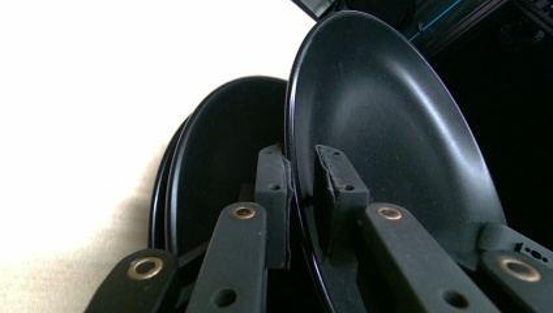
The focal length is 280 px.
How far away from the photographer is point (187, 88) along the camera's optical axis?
182mm

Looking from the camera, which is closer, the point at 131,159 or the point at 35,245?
the point at 35,245

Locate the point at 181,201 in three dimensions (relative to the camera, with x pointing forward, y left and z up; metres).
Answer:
(0.108, 0.036, -0.017)

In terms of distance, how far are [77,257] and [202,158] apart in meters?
0.06

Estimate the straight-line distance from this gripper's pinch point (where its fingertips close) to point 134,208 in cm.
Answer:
7.3

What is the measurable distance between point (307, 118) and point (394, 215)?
0.09 m

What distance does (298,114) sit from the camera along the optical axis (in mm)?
132

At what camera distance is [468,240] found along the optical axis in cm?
20.0

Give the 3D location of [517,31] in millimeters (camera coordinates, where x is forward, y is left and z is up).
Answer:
(1221, -1044, 542)

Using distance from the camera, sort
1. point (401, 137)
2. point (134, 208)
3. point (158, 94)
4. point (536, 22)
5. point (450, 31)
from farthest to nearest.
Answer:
point (450, 31) > point (536, 22) > point (401, 137) > point (158, 94) > point (134, 208)

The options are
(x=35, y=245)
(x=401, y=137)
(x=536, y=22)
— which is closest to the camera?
(x=35, y=245)

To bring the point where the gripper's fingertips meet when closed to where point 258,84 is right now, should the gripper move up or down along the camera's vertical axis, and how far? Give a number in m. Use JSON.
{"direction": "up", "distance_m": 0.050}

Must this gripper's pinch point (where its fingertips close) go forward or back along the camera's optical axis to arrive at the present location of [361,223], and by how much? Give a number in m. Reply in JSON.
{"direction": "back", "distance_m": 0.044}

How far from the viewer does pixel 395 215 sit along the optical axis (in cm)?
7.0

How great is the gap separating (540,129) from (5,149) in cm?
160.4

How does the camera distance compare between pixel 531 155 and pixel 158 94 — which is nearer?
pixel 158 94

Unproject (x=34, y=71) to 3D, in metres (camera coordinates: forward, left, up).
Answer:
(0.123, 0.106, 0.038)

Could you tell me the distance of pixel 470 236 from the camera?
0.658 ft

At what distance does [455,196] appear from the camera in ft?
0.70

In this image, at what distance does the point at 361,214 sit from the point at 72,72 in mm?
145

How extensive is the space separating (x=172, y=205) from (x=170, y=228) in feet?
0.06

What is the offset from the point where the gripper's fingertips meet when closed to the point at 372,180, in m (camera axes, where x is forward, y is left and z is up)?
(0.073, -0.053, -0.008)

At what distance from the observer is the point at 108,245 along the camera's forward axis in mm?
109

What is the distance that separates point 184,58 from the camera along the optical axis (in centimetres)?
19.5

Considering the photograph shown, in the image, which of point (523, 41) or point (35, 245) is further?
point (523, 41)

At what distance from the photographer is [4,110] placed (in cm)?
10.8

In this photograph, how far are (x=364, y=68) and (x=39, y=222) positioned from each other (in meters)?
0.20
